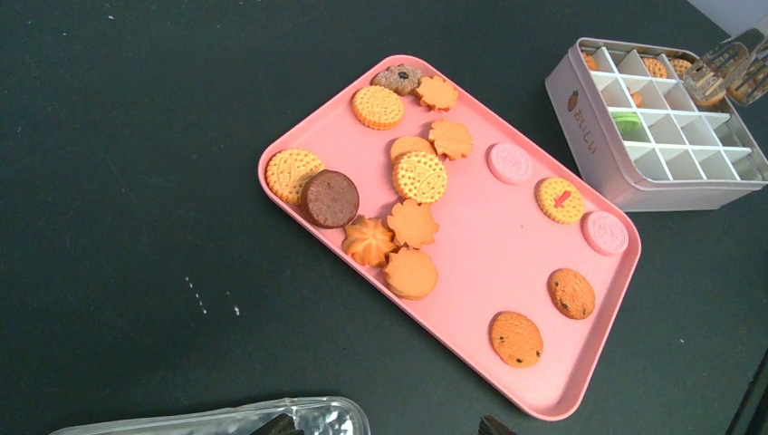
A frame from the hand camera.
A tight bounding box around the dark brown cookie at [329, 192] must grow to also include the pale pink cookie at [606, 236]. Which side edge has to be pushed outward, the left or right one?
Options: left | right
right
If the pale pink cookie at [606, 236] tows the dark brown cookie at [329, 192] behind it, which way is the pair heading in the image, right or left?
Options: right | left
right
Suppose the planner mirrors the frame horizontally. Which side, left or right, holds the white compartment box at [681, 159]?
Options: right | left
left
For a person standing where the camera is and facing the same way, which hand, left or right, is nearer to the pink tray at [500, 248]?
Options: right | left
right
